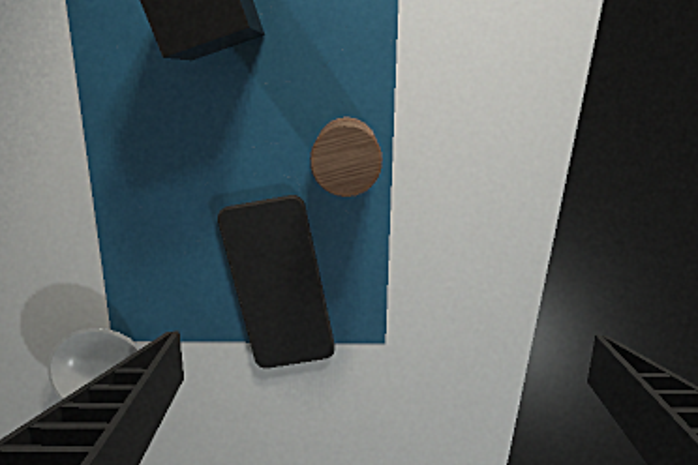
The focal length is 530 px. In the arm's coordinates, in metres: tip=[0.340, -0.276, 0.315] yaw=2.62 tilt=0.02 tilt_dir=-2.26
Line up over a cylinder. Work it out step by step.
Cylinder: at (346, 158)
Going straight down, the gripper lands at: (363, 178)
Offset right in the picture ≈ -0.012 m
Offset up in the picture ≈ 0.015 m
Picture right, in the arm's axes = (cos(yaw), sin(yaw)) = (cos(2.62), sin(2.62)) = (-0.867, 0.498)
Picture up, in the arm's axes = (-sin(yaw), cos(yaw)) = (-0.498, -0.867)
Move = offset right · picture right + offset up · picture up = -0.012 · (-0.867, 0.498) + 0.015 · (-0.498, -0.867) = (0.003, -0.019) m
Target = tip + move = (0.340, -0.276) + (0.003, -0.019) = (0.343, -0.295) m
Distance to move = √(0.003² + (-0.019)²) = 0.019 m
Lined up already (within 0.02 m)? 0.019 < 0.02, so yes
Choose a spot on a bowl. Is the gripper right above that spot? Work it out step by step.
Bowl: at (85, 357)
Going straight down, the gripper lands at: (363, 178)
Offset right in the picture ≈ -0.252 m
Offset up in the picture ≈ -0.179 m
Picture right, in the arm's axes = (cos(yaw), sin(yaw)) = (cos(2.62), sin(2.62)) = (-0.867, 0.498)
Picture up, in the arm's axes = (-sin(yaw), cos(yaw)) = (-0.498, -0.867)
Move = offset right · picture right + offset up · picture up = -0.252 · (-0.867, 0.498) + (-0.179) · (-0.498, -0.867) = (0.308, 0.030) m
Target = tip + move = (0.340, -0.276) + (0.308, 0.030) = (0.648, -0.246) m
Distance to move = √(0.308² + 0.030²) = 0.309 m
Lined up (within 0.02 m)? 0.309 ≥ 0.02, so no
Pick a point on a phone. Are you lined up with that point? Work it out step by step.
Phone: at (276, 280)
Going straight down, the gripper lands at: (363, 178)
Offset right in the picture ≈ -0.073 m
Offset up in the picture ≈ -0.101 m
Picture right, in the arm's axes = (cos(yaw), sin(yaw)) = (cos(2.62), sin(2.62)) = (-0.867, 0.498)
Picture up, in the arm's axes = (-sin(yaw), cos(yaw)) = (-0.498, -0.867)
Move = offset right · picture right + offset up · picture up = -0.073 · (-0.867, 0.498) + (-0.101) · (-0.498, -0.867) = (0.114, 0.051) m
Target = tip + move = (0.340, -0.276) + (0.114, 0.051) = (0.454, -0.225) m
Distance to move = √(0.114² + 0.051²) = 0.125 m
Lined up (within 0.02 m)? 0.125 ≥ 0.02, so no
